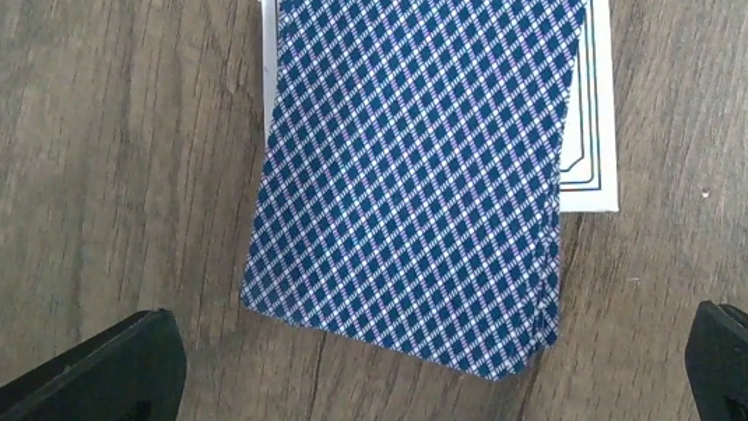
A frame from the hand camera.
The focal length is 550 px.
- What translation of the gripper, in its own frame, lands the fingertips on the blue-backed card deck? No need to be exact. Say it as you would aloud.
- zero centimetres to the left; two centimetres up; three centimetres forward
